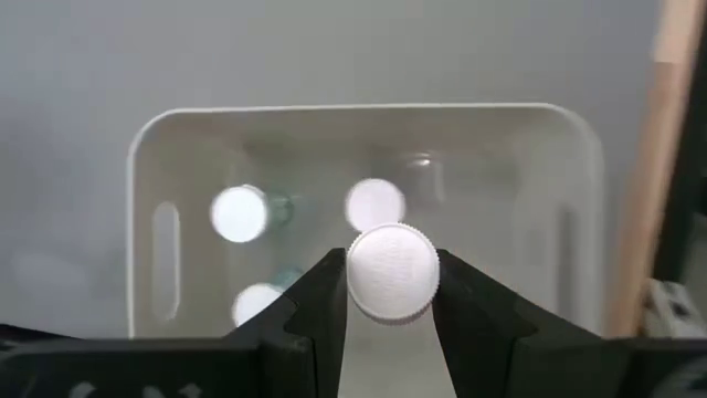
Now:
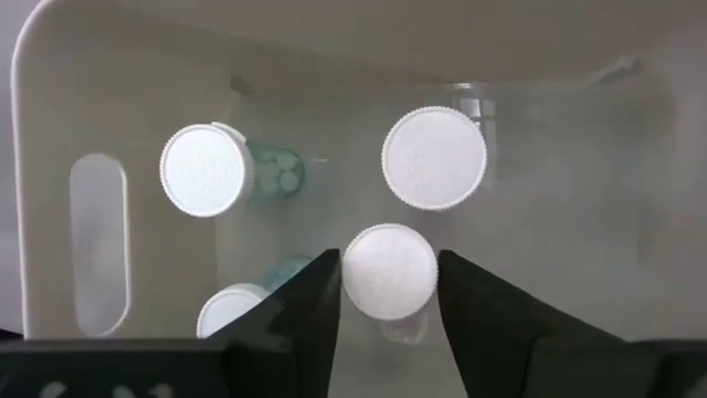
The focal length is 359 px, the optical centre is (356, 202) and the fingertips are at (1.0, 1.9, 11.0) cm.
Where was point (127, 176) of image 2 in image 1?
[179, 215]
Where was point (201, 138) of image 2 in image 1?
[237, 195]
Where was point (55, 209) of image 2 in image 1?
[143, 239]
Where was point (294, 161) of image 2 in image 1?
[286, 201]
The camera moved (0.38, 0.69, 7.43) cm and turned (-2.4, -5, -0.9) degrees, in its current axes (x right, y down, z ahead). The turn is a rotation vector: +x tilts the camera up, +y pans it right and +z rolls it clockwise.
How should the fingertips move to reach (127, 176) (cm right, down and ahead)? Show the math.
Match in image 1: (179, 215)
Lens distortion: small
Corrected for the turn = (179, 215) rotated by (2.4, 5, 0.9) degrees = (216, 197)
Shift in x = 216 - 127 = 89 px
Pixels from centre = 216 - 356 = -140 px
Depth = (focal length · move right - pixels from centre · move ahead) / shift = (359 · 0.38 - (-140) · 7.43) / 89 = (136.42 - (-1040.2)) / 89 = 1176.62 / 89 = 13.2 cm
Right of the camera = (x - centre x) · depth / focal length = (127 - 356) · 13.2 / 359 = -8.4 cm
Down from the camera = (y - centre y) · depth / focal length = (176 - 202) · 13.2 / 359 = -1.0 cm
Offset = (right, down, depth) - fingertips = (-8.4, -1.0, 13.2) - (1.0, 1.9, 11.0) = (-9.4, -2.9, 2.2) cm
Would closing now pinch that exact spot? no
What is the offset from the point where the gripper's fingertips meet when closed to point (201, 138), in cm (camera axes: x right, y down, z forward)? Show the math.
Match in image 1: (237, 195)
Lens distortion: small
Corrected for the turn = (237, 195) rotated by (2.4, 5, 0.9) degrees = (271, 179)
Shift in x = 271 - 201 = 70 px
Pixels from centre = 271 - 356 = -85 px
Depth = (focal length · move right - pixels from centre · move ahead) / shift = (359 · 0.38 - (-85) · 7.43) / 70 = (136.42 - (-631.55)) / 70 = 767.97 / 70 = 11.0 cm
Right of the camera = (x - centre x) · depth / focal length = (201 - 356) · 11.0 / 359 = -4.7 cm
Down from the camera = (y - centre y) · depth / focal length = (138 - 202) · 11.0 / 359 = -2.0 cm
Offset = (right, down, depth) - fingertips = (-4.7, -2.0, 11.0) - (1.0, 1.9, 11.0) = (-5.7, -3.9, 0.0) cm
Would closing now pinch that exact spot? no
